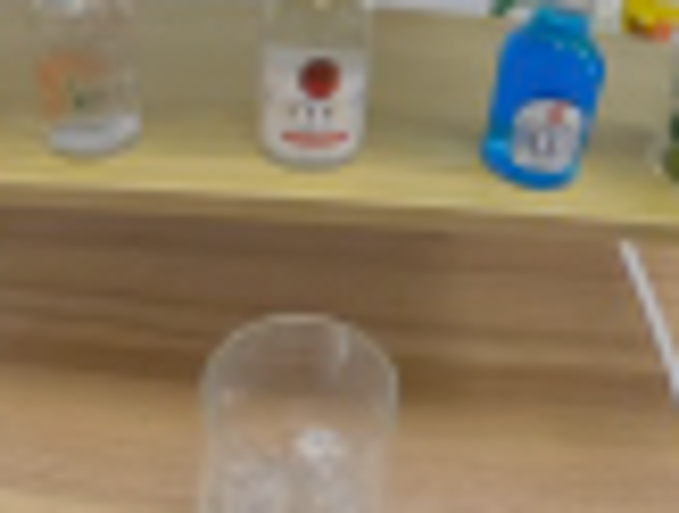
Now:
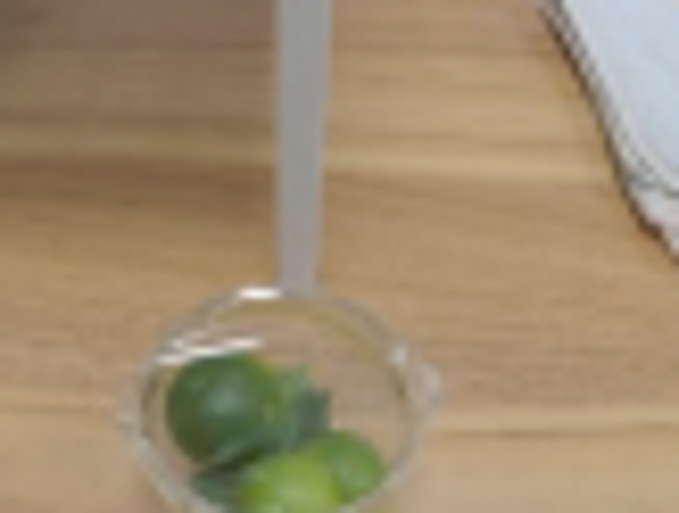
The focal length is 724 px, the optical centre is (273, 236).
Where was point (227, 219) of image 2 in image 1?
[651, 411]
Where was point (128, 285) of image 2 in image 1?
[618, 457]
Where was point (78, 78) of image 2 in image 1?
[508, 301]
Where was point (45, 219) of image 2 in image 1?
[548, 415]
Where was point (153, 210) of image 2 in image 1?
[609, 407]
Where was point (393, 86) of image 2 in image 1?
out of view
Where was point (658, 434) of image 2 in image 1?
out of view
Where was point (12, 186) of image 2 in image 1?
[512, 390]
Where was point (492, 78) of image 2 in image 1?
out of view
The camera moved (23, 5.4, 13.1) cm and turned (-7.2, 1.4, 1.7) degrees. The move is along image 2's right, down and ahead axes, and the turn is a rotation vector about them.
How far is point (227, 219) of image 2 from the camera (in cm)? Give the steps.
Same point in image 1: (651, 411)
Lens distortion: too large to triangulate
Depth ≈ 25.8 cm
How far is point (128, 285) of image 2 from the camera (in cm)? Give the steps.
Same point in image 1: (618, 457)
Lens distortion: too large to triangulate
Depth ≈ 23.6 cm
